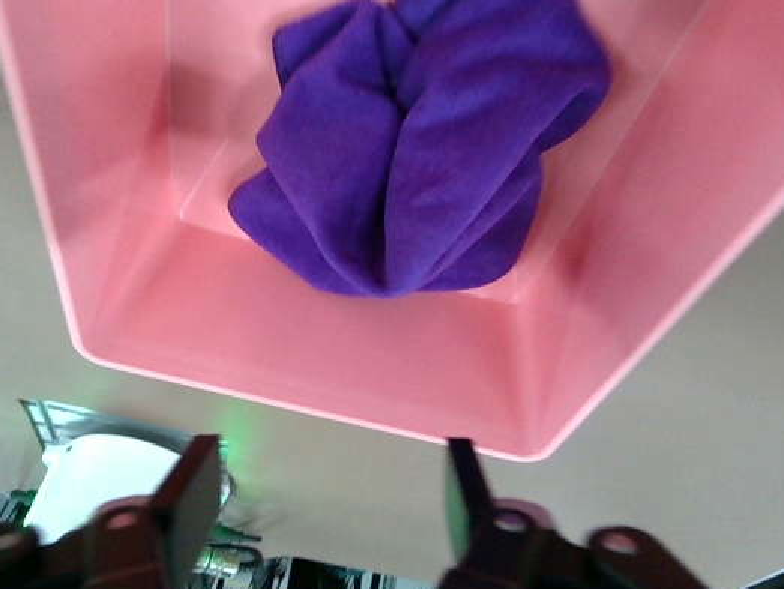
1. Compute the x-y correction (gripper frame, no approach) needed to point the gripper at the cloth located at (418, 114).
2.9 cm to the right, then 10.7 cm up.
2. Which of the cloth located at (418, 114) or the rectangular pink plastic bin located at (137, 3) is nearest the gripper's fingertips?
The cloth.
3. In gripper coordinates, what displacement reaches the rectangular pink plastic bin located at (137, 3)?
8.5 cm to the left, then 15.1 cm up, then 8.8 cm forward.
